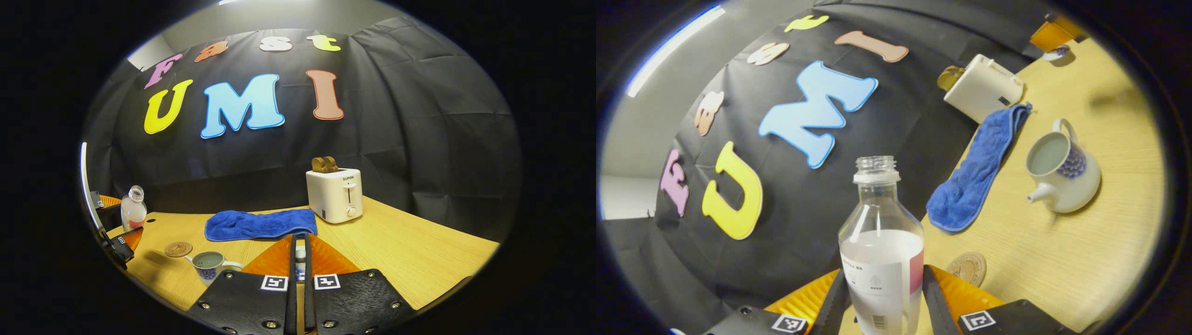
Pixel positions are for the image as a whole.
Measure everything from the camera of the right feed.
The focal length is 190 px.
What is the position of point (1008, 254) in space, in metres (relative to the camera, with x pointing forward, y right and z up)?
(0.196, 0.158, -0.127)

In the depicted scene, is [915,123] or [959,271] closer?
[959,271]

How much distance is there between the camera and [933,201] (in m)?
0.45

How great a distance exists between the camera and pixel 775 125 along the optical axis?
1.816ft

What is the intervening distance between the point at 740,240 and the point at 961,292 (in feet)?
2.55

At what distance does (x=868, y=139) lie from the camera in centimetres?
58.5

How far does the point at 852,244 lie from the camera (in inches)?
4.04

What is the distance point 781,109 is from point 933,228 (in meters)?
0.66

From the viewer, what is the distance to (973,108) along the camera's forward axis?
55.3 centimetres

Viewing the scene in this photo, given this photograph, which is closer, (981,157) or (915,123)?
(981,157)

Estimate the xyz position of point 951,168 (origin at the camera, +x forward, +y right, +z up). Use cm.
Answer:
(61.5, 19.3, -0.1)

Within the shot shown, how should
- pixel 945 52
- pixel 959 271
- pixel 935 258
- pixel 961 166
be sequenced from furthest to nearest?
pixel 945 52
pixel 961 166
pixel 935 258
pixel 959 271

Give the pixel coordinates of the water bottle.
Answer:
[883, 250]

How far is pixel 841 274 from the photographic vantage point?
0.11 meters

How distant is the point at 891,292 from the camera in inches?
3.63

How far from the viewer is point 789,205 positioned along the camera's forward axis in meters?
0.54

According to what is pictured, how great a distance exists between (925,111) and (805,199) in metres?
0.52

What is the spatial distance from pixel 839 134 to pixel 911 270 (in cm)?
54.5
